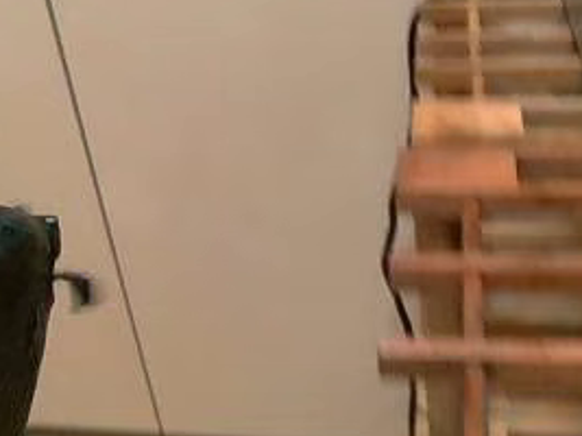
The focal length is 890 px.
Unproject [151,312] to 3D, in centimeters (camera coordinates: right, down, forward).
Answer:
(-13.4, 9.0, 85.4)

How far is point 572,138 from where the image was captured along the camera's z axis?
0.379 meters

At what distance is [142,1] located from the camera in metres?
0.653

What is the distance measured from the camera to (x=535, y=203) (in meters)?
0.348

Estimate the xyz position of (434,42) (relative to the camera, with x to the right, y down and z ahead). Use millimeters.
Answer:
(79, -97, 481)

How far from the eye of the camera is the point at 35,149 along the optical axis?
76.3 cm

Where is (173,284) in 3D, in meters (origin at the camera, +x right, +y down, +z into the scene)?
(-0.110, 0.061, 0.828)

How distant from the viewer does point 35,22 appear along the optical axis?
2.243 ft

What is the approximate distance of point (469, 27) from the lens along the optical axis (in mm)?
495

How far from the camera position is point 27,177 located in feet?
2.570

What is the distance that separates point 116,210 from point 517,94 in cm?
44.2

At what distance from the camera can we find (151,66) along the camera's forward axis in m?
0.688

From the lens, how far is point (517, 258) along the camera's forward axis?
0.325 metres
